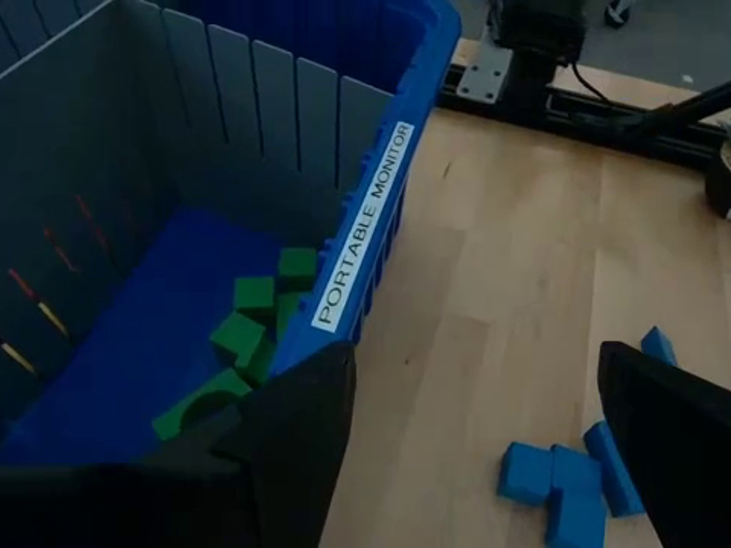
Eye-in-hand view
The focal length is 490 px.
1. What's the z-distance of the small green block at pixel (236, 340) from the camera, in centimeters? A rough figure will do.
36 centimeters
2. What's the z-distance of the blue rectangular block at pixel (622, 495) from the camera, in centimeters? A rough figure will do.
33 centimeters
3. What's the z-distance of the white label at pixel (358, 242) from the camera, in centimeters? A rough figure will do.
21 centimeters
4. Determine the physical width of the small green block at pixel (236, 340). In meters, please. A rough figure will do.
0.04 meters
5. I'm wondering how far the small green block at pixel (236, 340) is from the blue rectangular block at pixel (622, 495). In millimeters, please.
291 millimeters
